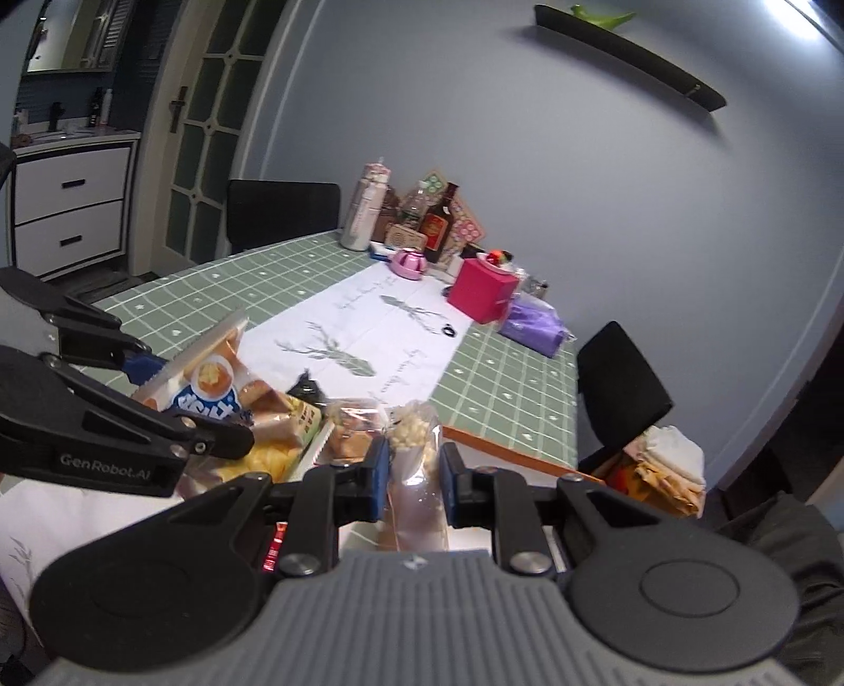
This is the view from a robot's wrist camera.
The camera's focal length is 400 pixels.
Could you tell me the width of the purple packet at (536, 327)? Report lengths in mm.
Just about 150 mm.

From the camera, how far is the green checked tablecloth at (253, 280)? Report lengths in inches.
It's 28.4 in away.

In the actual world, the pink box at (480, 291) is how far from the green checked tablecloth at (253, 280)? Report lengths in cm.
Roughly 50.7 cm in a straight line.

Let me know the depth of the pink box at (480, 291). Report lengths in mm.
About 913 mm from the camera.

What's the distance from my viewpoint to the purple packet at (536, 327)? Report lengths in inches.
Roughly 35.2 in.

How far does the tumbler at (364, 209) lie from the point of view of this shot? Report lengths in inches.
38.4 in from the camera.

